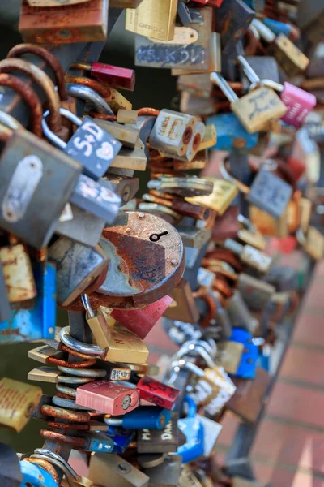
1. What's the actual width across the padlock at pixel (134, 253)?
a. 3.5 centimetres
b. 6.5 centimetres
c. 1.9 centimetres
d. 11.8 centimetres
b
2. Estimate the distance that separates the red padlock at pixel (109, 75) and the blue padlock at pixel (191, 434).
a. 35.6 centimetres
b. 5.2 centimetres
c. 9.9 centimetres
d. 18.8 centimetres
a
